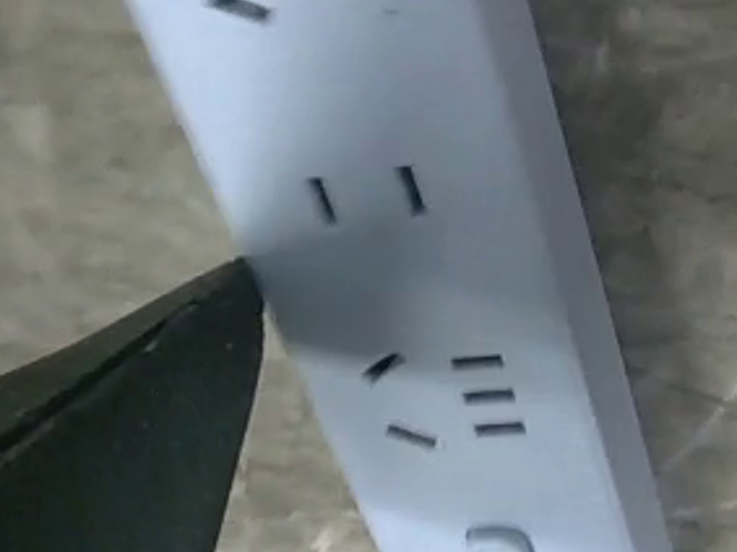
The z-distance from the camera to the point at (x=238, y=498) is 23 cm.
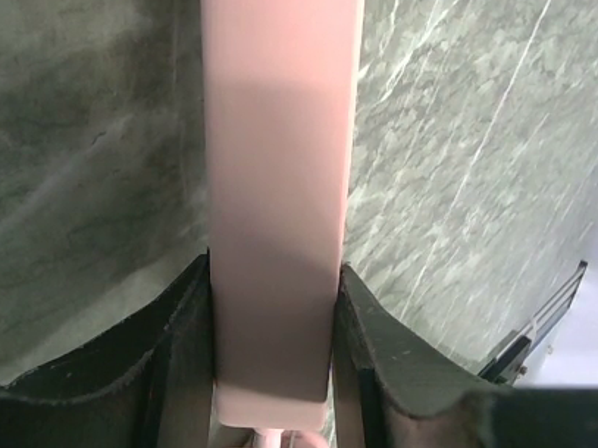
The z-distance from the camera to the point at (x=438, y=90) is 24 cm.
